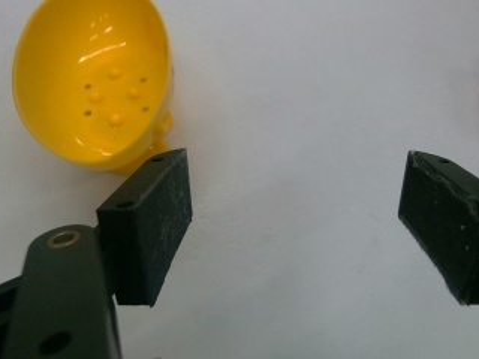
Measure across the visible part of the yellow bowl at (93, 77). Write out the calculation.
Actual size ≈ 7.3 cm
Opposite edges: (14, 86), (171, 86)
Size in the image = 171 - 14 = 157 px
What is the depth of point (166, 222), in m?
0.092
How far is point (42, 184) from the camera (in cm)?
18.7
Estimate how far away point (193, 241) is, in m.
0.184
